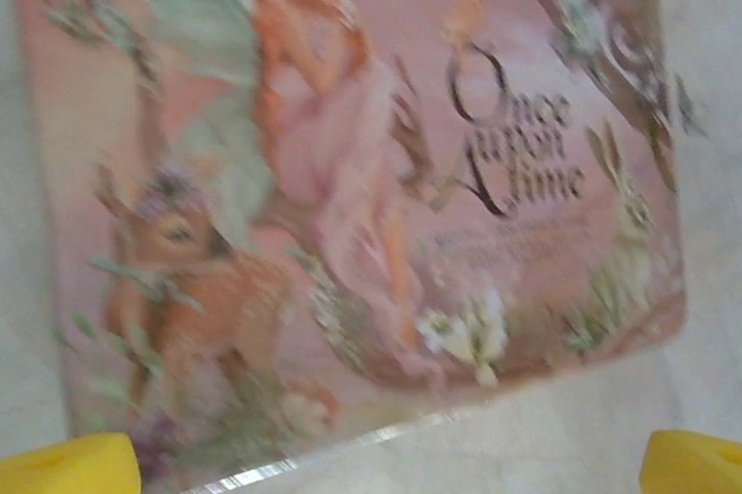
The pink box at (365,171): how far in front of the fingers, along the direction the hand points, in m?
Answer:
0.092 meters
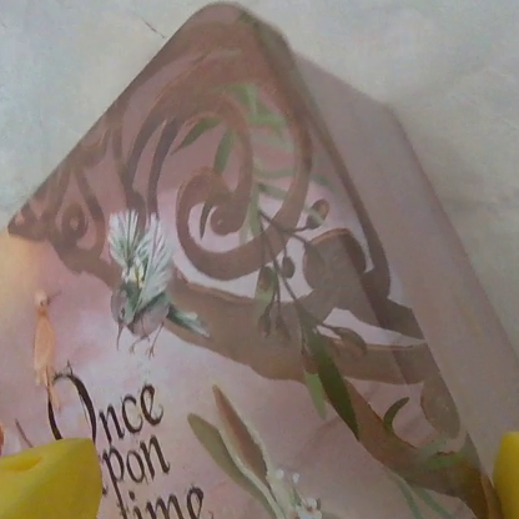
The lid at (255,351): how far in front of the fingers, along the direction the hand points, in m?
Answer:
0.020 meters
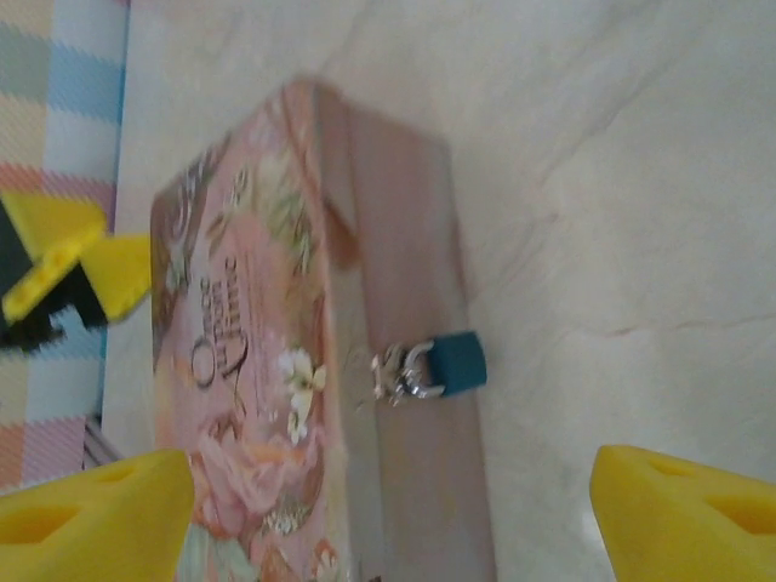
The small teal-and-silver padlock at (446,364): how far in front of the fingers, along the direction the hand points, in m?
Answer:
0.096 meters
